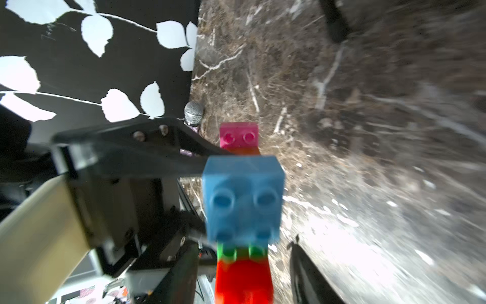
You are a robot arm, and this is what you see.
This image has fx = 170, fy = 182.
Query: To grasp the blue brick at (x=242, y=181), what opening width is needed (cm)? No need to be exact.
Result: 3 cm
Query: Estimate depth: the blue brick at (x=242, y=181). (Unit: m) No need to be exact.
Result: 0.07 m
